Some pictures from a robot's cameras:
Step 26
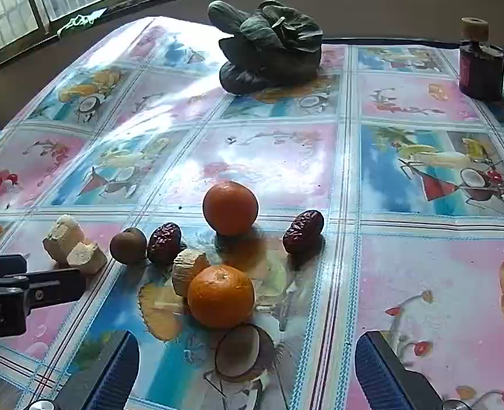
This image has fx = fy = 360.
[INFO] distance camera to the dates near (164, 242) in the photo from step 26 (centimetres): 22.1
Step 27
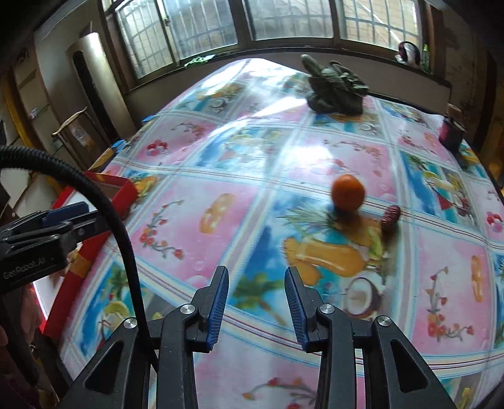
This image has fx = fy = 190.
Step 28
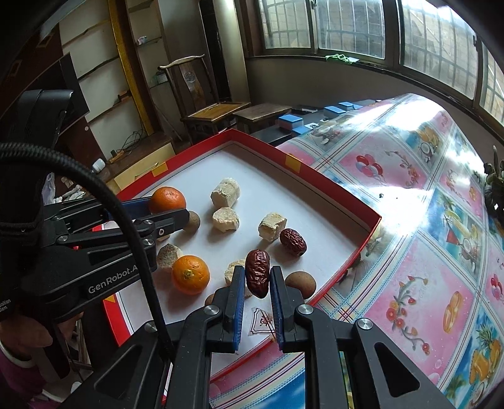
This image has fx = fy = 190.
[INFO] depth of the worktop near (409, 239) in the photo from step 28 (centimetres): 17.4
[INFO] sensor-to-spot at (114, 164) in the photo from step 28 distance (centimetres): 139.9
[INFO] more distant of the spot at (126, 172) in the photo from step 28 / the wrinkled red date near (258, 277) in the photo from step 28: spot at (126, 172) in the photo from step 28
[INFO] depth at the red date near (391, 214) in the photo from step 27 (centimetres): 14.7
